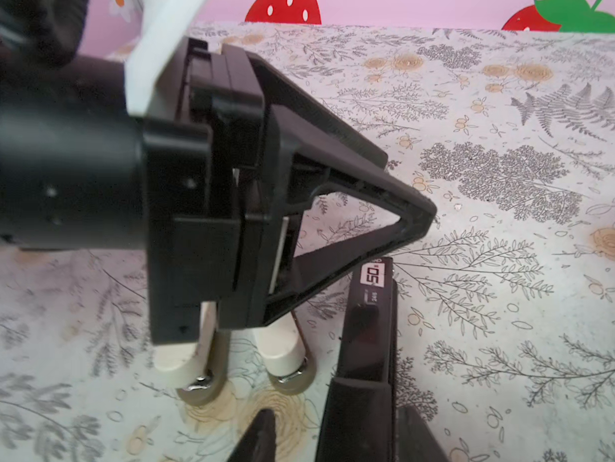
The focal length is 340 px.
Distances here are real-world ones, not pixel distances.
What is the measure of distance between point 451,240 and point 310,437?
0.156m

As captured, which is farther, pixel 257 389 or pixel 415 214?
pixel 257 389

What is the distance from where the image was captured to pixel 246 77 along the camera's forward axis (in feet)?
0.362

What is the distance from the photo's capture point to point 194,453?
0.185 meters

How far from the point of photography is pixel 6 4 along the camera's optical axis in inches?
2.76

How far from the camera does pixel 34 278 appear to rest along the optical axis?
289mm

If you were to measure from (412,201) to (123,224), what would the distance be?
0.309 ft

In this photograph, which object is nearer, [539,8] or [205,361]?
[205,361]

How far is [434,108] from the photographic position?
0.354m

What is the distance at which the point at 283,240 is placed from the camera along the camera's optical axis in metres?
0.102

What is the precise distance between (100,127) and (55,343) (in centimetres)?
21.5

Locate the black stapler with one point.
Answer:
[369,317]

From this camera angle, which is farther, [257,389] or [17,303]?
[17,303]

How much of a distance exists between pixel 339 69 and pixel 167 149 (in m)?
0.417

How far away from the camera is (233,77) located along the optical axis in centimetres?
10.6

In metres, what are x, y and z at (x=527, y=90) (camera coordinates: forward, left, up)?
(0.347, -0.240, 0.143)

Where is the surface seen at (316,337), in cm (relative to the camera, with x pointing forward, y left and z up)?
(21.2, -0.7, -6.3)

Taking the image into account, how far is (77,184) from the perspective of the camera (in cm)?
9.4
